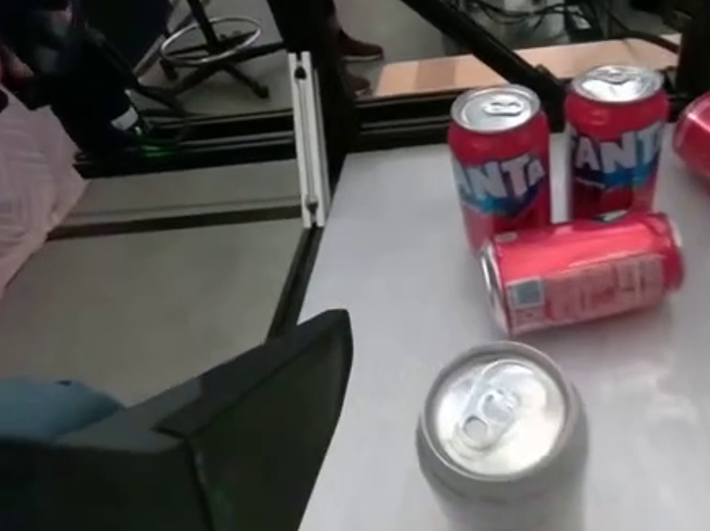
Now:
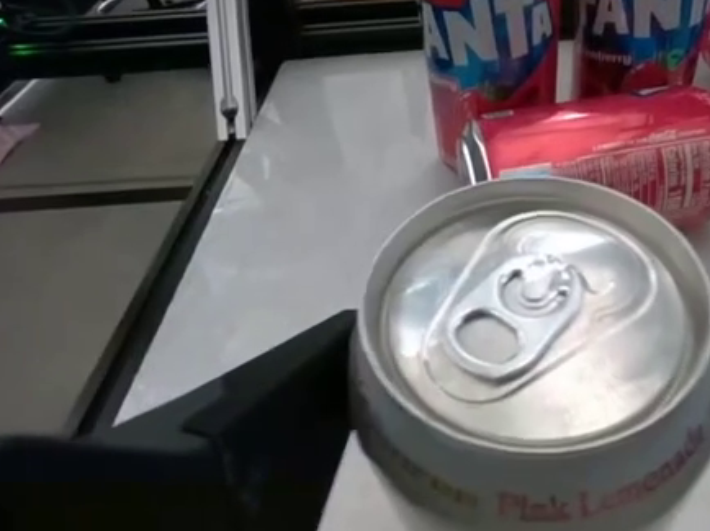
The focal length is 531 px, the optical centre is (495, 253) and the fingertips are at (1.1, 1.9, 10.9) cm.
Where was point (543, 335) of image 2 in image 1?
[500, 428]
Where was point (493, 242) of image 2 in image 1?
[482, 378]
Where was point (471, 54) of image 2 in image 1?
[488, 194]
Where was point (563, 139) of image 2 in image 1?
[549, 259]
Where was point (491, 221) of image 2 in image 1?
[484, 361]
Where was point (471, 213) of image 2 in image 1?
[474, 357]
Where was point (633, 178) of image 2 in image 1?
[598, 285]
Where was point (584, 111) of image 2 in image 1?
[565, 237]
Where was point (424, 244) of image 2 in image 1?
[451, 373]
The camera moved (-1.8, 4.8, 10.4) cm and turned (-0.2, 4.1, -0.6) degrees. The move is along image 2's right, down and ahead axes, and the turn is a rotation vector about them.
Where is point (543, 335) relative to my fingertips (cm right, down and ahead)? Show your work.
Match in image 1: (500, 428)
Lens distortion: small
Corrected for the turn = (500, 428) rotated by (0.2, -4.1, 0.6) degrees = (460, 426)
Parallax in y = 426 - 335 = 91 px
Pixels from centre = 426 - 253 = 173 px
Depth = (focal length × move down - pixels from centre × move ahead) / parallax = (531 × 4.8 - 173 × 10.4) / 91 = (2548.8 - 1799.2) / 91 = 749.6 / 91 = 8.2 cm
Right of the camera = (x - centre x) × depth / focal length = (543 - 495) × 8.2 / 531 = 0.7 cm
Down from the camera = (y - centre y) × depth / focal length = (335 - 253) × 8.2 / 531 = 1.3 cm
Offset = (right, down, depth) - fingertips = (0.7, 1.3, 8.2) - (1.1, 1.9, 10.9) = (-0.4, -0.6, -2.7) cm
Is that point where the fingertips would close? maybe
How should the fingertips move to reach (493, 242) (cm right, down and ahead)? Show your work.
Match in image 1: (482, 378)
Lens distortion: small
Corrected for the turn = (482, 378) rotated by (0.2, -4.1, 0.6) degrees = (443, 376)
Parallax in y = 376 - 242 = 134 px
Pixels from centre = 376 - 253 = 123 px
Depth = (focal length × move down - pixels from centre × move ahead) / parallax = (531 × 4.8 - 123 × 10.4) / 134 = (2548.8 - 1279.2) / 134 = 1269.6 / 134 = 9.5 cm
Right of the camera = (x - centre x) × depth / focal length = (493 - 495) × 9.5 / 531 = 0.0 cm
Down from the camera = (y - centre y) × depth / focal length = (242 - 253) × 9.5 / 531 = -0.2 cm
Offset = (right, down, depth) - fingertips = (0.0, -0.2, 9.5) - (1.1, 1.9, 10.9) = (-1.1, -2.1, -1.4) cm
Is that point where the fingertips would close? no
